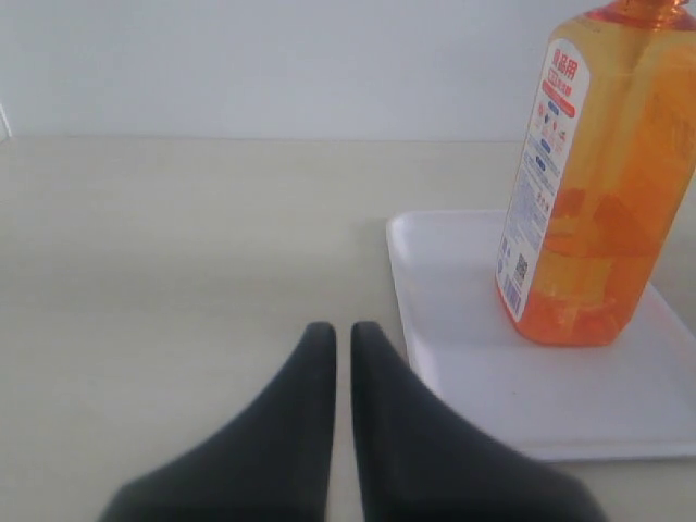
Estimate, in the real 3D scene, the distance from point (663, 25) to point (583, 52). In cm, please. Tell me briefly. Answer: Just about 4.0 centimeters.
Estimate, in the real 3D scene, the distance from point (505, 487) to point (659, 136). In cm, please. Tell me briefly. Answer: Just about 28.3 centimeters.
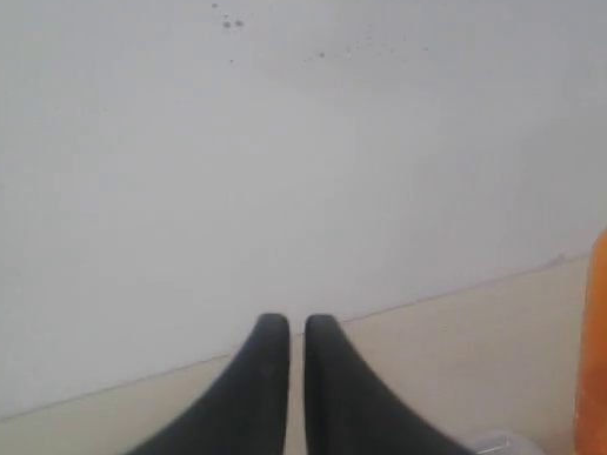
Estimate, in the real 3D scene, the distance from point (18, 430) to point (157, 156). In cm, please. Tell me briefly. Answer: Just about 32.3 centimeters.
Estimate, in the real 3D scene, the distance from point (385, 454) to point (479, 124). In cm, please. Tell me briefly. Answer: Just about 50.1 centimeters.
